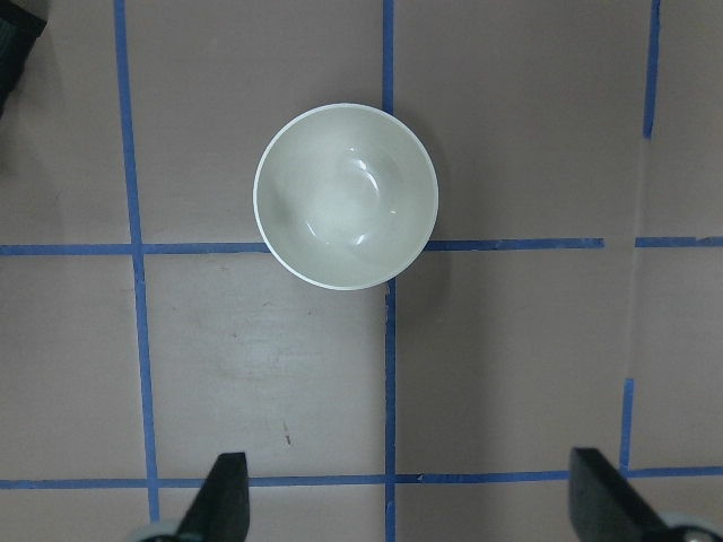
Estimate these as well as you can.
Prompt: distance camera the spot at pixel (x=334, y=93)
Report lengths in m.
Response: 0.48 m

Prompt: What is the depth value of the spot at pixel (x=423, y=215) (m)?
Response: 0.45 m

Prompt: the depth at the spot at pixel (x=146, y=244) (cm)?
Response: 49 cm

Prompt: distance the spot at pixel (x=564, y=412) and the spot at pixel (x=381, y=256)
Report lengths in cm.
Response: 25 cm

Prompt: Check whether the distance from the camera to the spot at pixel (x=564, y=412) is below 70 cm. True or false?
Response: True

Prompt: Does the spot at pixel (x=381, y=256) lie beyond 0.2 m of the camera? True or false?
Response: True

